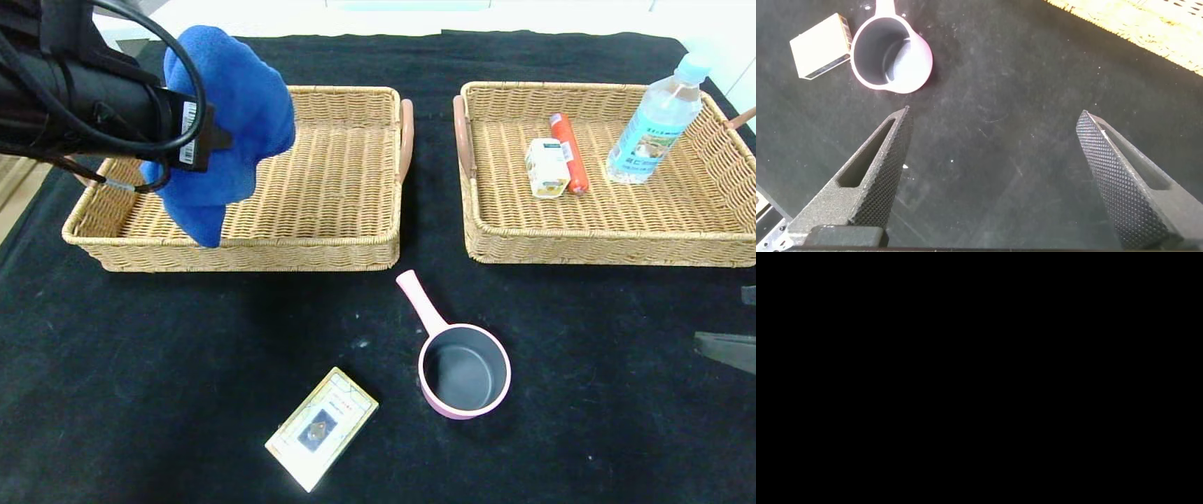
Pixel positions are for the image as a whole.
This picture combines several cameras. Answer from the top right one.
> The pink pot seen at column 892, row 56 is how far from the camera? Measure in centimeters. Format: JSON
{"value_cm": 32}
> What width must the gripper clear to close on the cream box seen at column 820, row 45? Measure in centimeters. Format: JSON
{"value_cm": 7}
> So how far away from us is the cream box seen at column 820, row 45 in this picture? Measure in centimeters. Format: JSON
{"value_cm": 33}
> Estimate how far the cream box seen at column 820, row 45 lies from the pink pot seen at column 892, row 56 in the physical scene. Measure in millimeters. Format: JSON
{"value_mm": 115}
